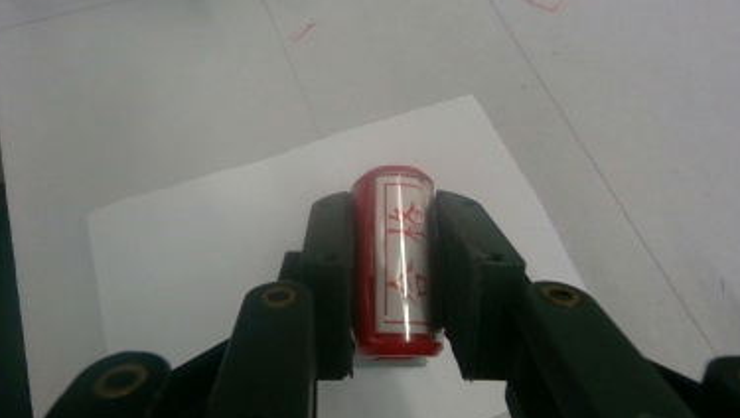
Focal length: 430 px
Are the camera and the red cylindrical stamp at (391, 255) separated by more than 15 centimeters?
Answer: No.
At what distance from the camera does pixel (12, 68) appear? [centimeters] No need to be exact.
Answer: 15
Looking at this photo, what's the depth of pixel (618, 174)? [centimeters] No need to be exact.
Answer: 16
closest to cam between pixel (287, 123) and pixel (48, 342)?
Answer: pixel (48, 342)
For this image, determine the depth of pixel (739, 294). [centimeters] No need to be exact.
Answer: 15
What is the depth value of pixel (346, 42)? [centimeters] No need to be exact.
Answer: 17
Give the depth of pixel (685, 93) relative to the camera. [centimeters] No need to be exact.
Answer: 18
